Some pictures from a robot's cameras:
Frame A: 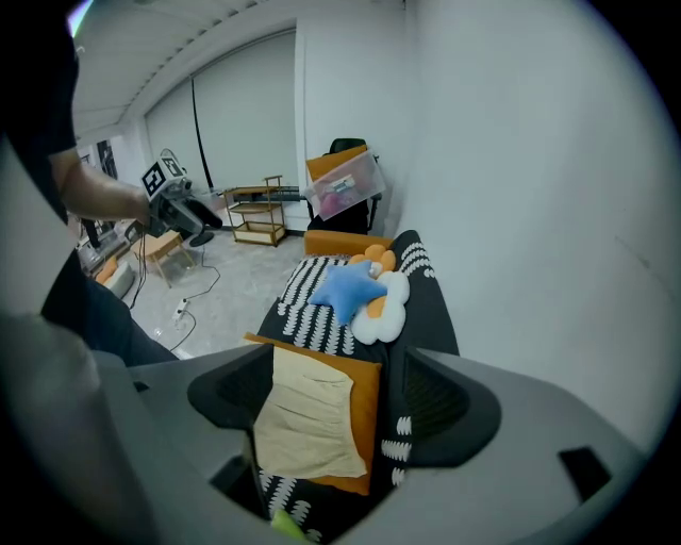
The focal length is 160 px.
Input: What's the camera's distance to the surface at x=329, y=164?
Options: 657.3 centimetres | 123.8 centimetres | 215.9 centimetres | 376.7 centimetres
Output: 123.8 centimetres
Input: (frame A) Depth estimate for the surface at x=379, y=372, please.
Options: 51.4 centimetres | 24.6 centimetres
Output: 51.4 centimetres
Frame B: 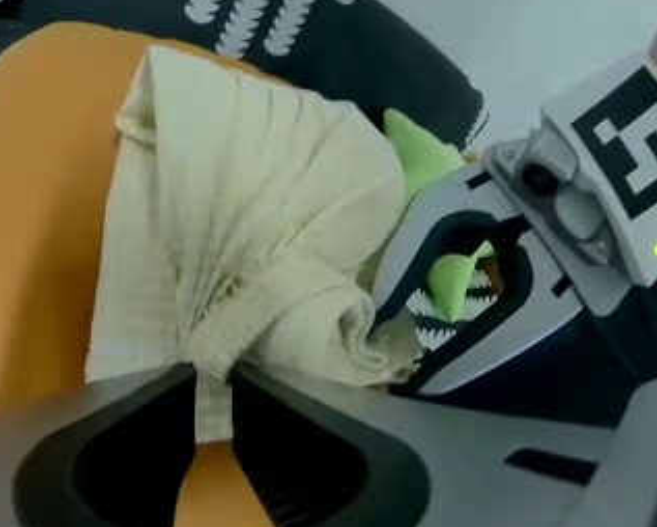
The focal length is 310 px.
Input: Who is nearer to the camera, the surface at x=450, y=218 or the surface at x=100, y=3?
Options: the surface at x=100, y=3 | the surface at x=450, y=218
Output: the surface at x=450, y=218
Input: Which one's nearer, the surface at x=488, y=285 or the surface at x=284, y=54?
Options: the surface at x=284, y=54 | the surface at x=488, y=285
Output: the surface at x=284, y=54
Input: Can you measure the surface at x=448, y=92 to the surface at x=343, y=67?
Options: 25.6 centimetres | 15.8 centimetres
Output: 25.6 centimetres
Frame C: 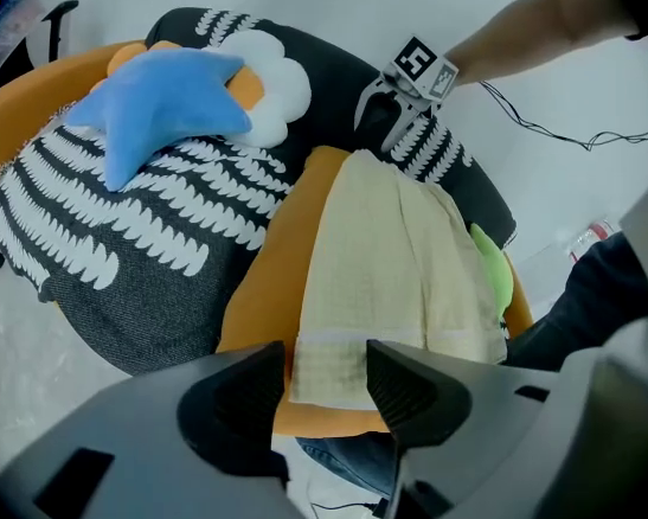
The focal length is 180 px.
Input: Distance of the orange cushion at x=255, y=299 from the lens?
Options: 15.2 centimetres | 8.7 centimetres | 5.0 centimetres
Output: 15.2 centimetres
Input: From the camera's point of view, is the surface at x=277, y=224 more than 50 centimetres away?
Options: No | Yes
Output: No
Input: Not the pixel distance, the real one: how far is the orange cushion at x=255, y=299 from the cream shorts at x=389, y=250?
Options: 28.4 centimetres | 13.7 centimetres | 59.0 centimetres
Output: 13.7 centimetres
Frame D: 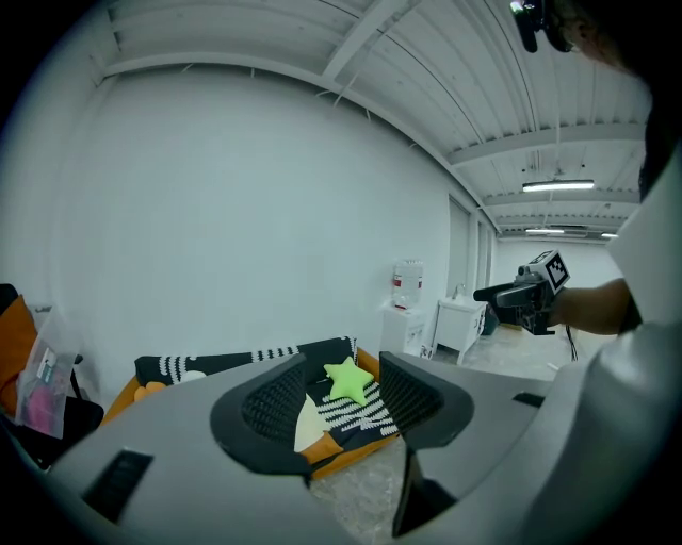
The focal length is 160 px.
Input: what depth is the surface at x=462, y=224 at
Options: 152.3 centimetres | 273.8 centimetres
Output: 273.8 centimetres
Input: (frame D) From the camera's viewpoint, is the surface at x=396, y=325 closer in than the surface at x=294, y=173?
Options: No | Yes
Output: No
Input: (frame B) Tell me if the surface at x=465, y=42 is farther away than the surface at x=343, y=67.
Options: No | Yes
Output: Yes
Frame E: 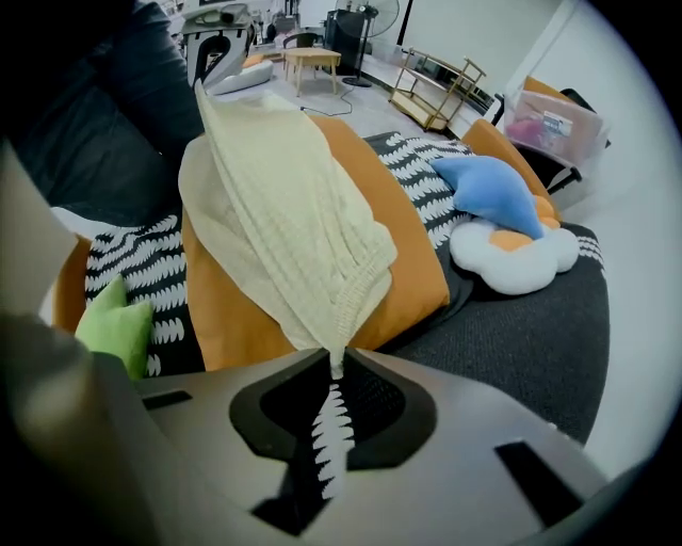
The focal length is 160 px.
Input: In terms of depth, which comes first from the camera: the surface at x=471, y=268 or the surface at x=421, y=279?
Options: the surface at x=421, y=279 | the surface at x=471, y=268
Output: the surface at x=421, y=279
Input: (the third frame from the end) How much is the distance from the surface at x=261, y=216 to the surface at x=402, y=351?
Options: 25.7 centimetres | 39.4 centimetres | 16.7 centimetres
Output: 25.7 centimetres
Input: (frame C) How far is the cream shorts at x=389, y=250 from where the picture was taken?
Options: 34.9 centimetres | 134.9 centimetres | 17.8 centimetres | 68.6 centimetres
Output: 17.8 centimetres
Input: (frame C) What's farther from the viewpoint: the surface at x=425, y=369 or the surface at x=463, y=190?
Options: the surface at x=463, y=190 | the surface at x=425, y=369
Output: the surface at x=463, y=190
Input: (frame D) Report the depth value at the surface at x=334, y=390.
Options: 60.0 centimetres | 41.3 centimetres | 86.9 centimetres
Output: 86.9 centimetres
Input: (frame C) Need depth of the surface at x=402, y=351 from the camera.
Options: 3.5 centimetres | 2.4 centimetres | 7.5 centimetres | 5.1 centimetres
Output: 7.5 centimetres
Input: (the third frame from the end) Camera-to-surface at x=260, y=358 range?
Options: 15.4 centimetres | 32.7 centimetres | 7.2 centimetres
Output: 7.2 centimetres
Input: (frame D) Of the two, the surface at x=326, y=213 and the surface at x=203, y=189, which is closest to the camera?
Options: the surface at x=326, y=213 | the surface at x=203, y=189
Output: the surface at x=203, y=189
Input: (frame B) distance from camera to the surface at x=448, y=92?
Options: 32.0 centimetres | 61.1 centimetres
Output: 61.1 centimetres
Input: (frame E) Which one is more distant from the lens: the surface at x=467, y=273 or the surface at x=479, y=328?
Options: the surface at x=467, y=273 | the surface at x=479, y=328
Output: the surface at x=467, y=273
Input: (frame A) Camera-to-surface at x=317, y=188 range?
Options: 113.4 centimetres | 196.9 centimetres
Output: 113.4 centimetres
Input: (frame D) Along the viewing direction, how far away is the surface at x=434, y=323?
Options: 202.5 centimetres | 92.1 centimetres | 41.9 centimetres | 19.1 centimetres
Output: 202.5 centimetres
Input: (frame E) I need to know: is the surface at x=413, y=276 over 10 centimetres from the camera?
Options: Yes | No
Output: Yes
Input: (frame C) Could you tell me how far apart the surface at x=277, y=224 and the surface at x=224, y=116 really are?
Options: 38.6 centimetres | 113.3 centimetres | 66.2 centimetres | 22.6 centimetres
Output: 22.6 centimetres
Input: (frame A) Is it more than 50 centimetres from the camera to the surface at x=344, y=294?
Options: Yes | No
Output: Yes
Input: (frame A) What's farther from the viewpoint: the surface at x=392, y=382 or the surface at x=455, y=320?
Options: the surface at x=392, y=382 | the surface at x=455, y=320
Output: the surface at x=392, y=382
